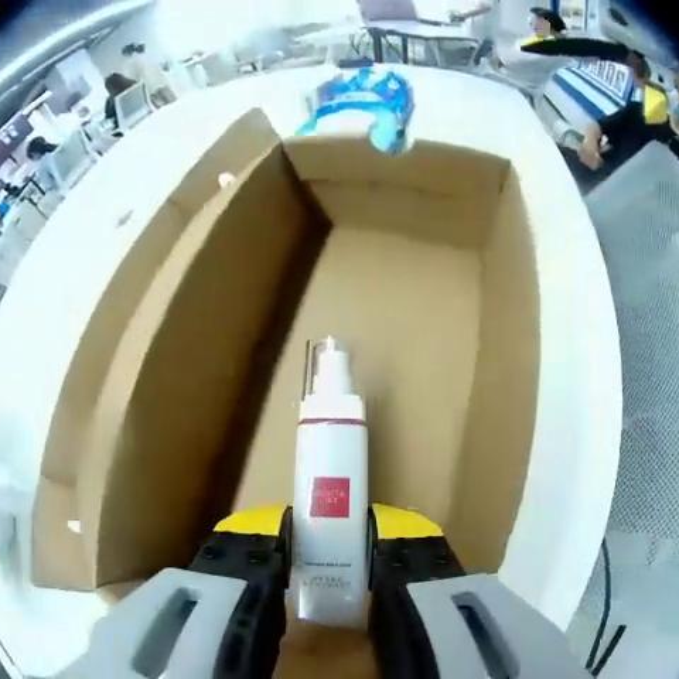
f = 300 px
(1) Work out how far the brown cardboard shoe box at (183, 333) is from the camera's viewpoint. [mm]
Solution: ~134 millimeters
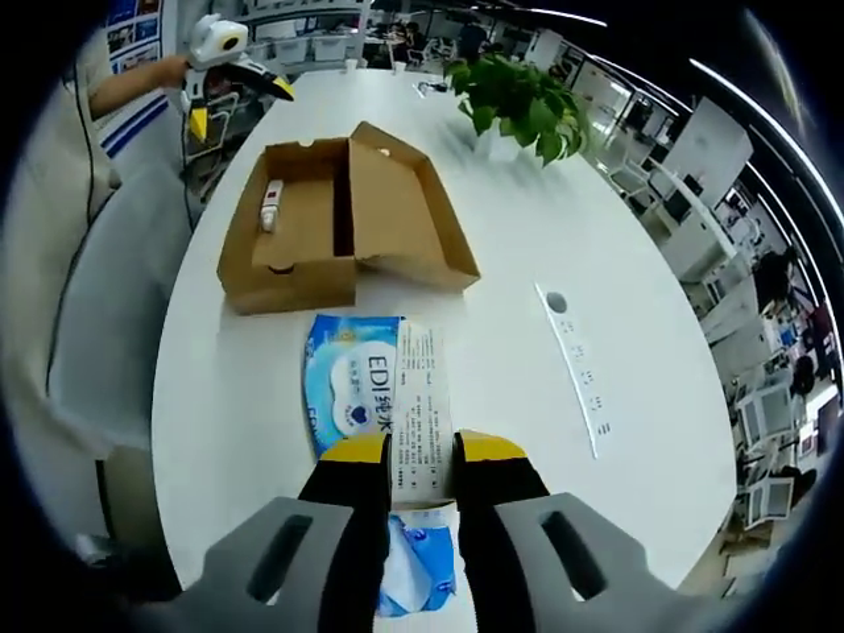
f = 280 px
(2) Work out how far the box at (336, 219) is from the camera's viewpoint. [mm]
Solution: ~408 millimeters
